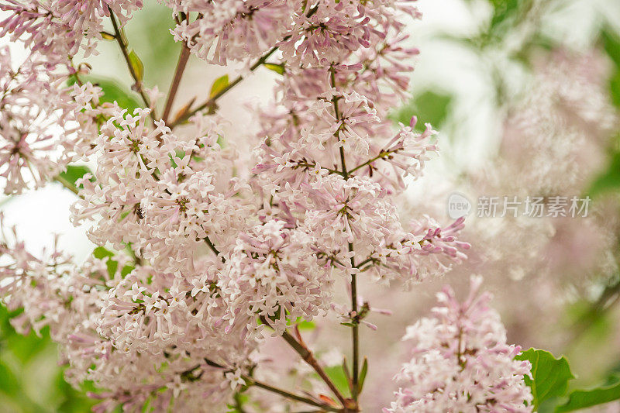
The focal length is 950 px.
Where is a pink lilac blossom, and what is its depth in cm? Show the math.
Position in the image: (461, 360)
Edge pixels: (394, 377), (520, 349)
Apparent size = sqrt((520 - 394)^2 + (377 - 349)^2) = 129 px
True size: about 4.6 cm
Depth = focal length * true size / apparent size = 950 * 4.6 / 129 = 33.9 cm
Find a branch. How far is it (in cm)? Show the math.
Position in the image: (353, 261)
Edge pixels: (332, 68), (355, 405)
Apparent size = sqrt((355 - 332)^2 + (405 - 68)^2) = 338 px
True size: about 14.0 cm
Depth = focal length * true size / apparent size = 950 * 14.0 / 338 = 39.3 cm
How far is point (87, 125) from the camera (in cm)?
38.5
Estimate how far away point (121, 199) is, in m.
0.356
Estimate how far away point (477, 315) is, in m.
0.346
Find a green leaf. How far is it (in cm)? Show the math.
Position in the image: (546, 375)
Edge pixels: (535, 349), (554, 397)
Apparent size = sqrt((554 - 535)^2 + (397 - 349)^2) = 52 px
True size: about 2.2 cm
Depth = focal length * true size / apparent size = 950 * 2.2 / 52 = 40.2 cm
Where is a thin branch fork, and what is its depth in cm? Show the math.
Position in the image: (279, 390)
Edge pixels: (204, 360), (339, 411)
Apparent size = sqrt((339 - 204)^2 + (411 - 360)^2) = 144 px
True size: about 6.0 cm
Depth = focal length * true size / apparent size = 950 * 6.0 / 144 = 39.6 cm
